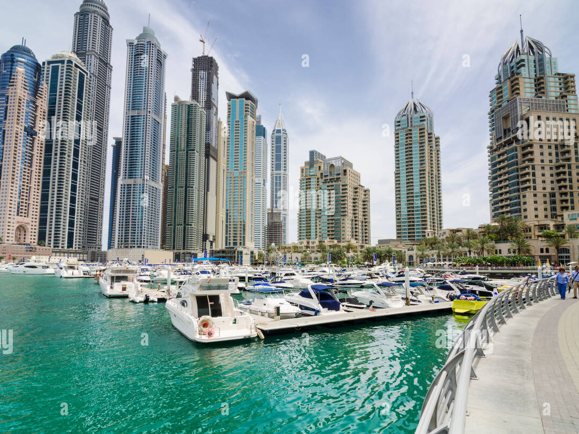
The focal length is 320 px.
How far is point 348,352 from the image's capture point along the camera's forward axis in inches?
692

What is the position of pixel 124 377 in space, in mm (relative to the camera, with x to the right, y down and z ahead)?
(-7247, 7120, 14343)

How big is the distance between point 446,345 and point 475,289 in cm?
1757

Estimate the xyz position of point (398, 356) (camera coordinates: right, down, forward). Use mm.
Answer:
(5859, 7481, 16643)

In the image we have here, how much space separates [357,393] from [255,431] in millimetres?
4285

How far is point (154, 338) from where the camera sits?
2133 centimetres

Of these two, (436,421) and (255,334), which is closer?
(436,421)

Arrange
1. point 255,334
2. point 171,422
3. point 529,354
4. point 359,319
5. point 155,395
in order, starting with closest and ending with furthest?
point 529,354 → point 171,422 → point 155,395 → point 255,334 → point 359,319

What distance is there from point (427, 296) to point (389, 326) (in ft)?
43.8

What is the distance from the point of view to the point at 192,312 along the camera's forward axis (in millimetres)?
21250

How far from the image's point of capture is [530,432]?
4526 millimetres

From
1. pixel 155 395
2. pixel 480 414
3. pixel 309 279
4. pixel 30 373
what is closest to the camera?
pixel 480 414

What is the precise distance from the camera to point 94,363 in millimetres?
16443

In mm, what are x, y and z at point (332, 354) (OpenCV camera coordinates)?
(2399, 7587, 17265)

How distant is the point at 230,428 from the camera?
9.72 m

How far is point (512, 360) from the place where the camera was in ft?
26.0

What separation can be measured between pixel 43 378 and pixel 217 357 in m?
7.47

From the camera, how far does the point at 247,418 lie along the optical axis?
10313 mm

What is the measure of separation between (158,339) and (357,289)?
137 feet

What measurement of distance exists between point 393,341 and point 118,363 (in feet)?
50.9

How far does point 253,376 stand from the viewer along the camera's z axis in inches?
560

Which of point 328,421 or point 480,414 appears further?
point 328,421

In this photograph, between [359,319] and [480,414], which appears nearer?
[480,414]
